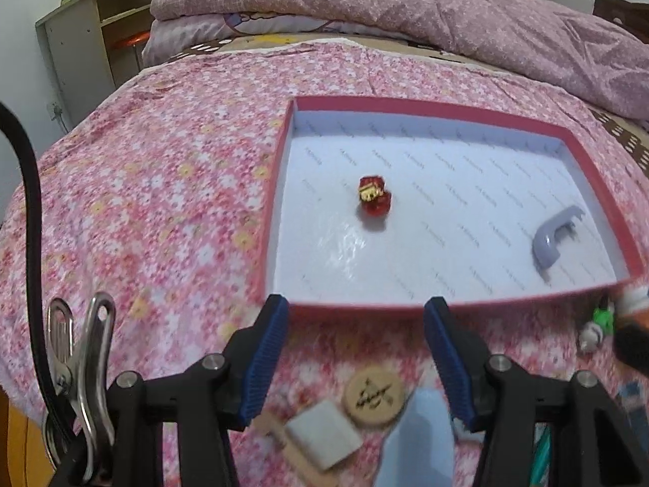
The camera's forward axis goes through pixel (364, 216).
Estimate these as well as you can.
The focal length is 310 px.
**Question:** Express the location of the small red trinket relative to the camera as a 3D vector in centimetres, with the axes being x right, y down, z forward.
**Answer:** [1.4, -1.4, 19.6]

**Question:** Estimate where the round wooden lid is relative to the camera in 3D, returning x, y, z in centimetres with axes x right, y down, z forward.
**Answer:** [0.9, 8.4, 13.5]

